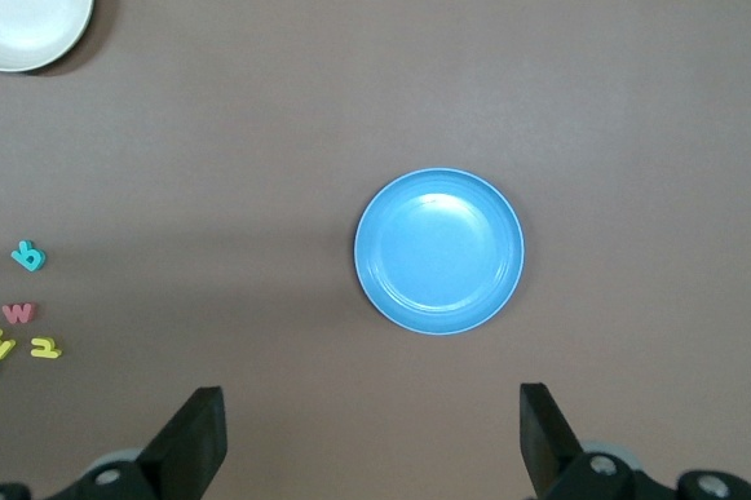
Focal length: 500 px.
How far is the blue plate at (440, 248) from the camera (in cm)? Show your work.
Physical size ≈ 19.7 cm
Opposite edges: (354, 251), (522, 251)
Apparent size = 522 - 354 = 168 px
Distance from the camera = focal length × physical size / apparent size = 500 × 19.7 / 168 = 58.6 cm
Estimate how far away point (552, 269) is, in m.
0.606
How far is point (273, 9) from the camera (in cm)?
59.0
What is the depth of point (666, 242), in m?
0.601
